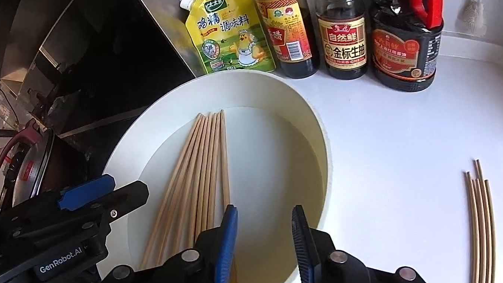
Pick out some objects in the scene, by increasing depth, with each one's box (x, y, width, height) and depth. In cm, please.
wooden chopstick: [140, 113, 64, 156]; 23.5 cm
wooden chopstick: [156, 118, 50, 147]; 24.8 cm

